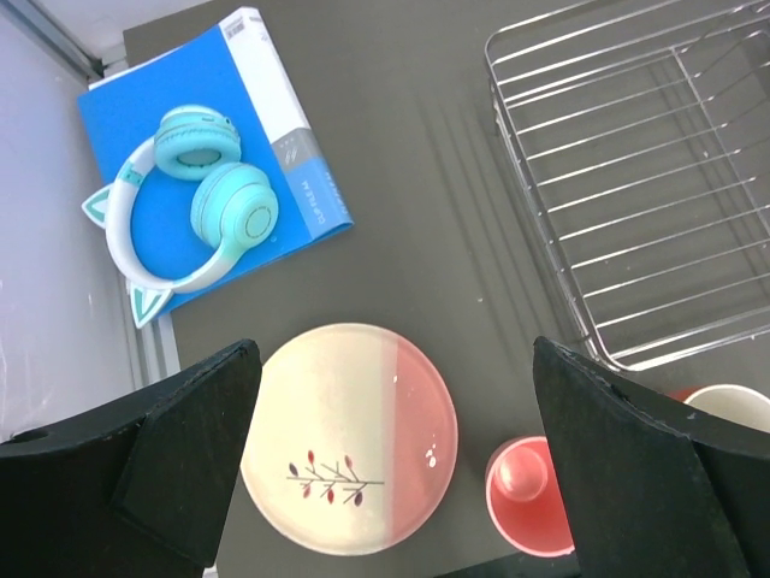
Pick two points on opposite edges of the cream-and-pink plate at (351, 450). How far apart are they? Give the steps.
True span ≈ 21.0 cm
Opposite edges: (326, 553), (380, 327)
Apparent span = √((380 - 326)² + (553 - 327)²) = 232 px
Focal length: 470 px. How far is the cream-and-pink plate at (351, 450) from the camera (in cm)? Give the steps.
Depth = focal length · true span / apparent span = 470 · 21.0 / 232 = 42.5 cm
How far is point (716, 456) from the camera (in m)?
0.06
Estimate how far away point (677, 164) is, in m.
0.47
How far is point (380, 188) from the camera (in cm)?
50.6
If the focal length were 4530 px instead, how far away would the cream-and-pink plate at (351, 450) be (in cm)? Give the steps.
Depth = focal length · true span / apparent span = 4530 · 21.0 / 232 = 410.0 cm
